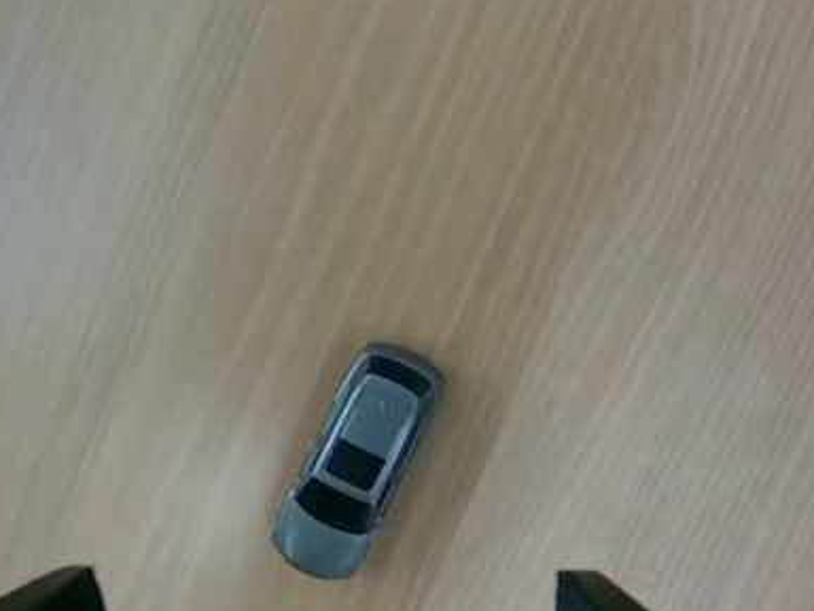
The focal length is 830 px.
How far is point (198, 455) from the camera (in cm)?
23.7
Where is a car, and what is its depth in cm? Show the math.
Position in the image: (382, 410)
Edges: (305, 570), (410, 353)
Apparent size = √((410 - 305)² + (570 - 353)²) = 241 px
Actual size ≈ 6.7 cm
Depth = focal length · actual size / apparent size = 830 · 6.7 / 241 = 23.1 cm
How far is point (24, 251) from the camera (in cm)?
22.8
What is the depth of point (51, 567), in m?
0.239
